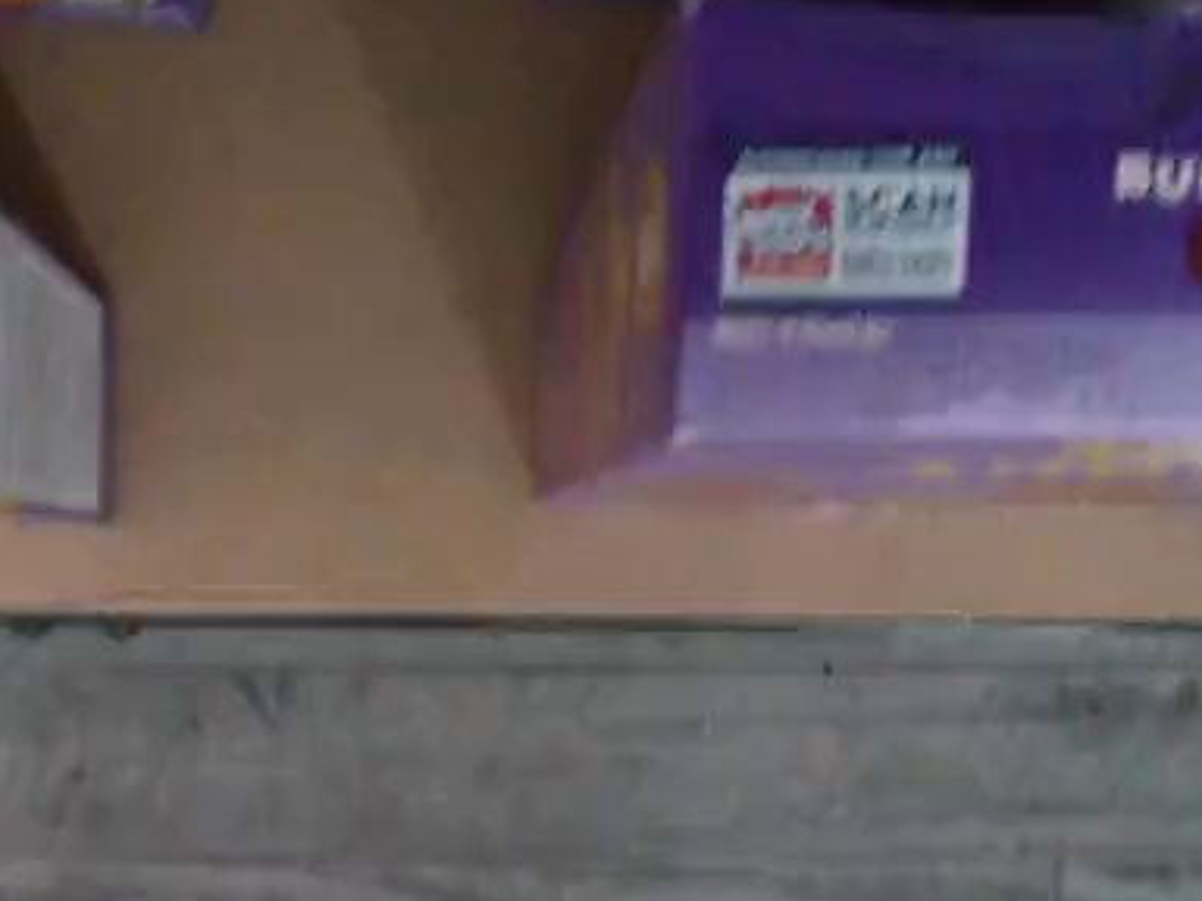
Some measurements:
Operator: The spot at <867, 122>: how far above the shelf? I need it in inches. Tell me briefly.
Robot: It's 8.0 inches up.
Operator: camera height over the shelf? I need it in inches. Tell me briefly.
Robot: The camera is at 16.0 inches.
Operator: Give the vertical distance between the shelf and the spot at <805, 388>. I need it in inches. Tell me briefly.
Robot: It's 8.0 inches up.
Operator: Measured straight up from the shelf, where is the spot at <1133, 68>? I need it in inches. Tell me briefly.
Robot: Its height is 8.1 inches.
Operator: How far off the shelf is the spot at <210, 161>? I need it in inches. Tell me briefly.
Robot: It's 0.0 inches up.
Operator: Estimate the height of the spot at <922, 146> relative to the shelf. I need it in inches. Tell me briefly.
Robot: It's 8.1 inches up.
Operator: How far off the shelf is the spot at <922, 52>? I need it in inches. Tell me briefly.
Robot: It's 8.0 inches up.
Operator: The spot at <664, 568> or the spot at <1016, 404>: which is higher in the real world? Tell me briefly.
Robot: The spot at <1016, 404> is higher.
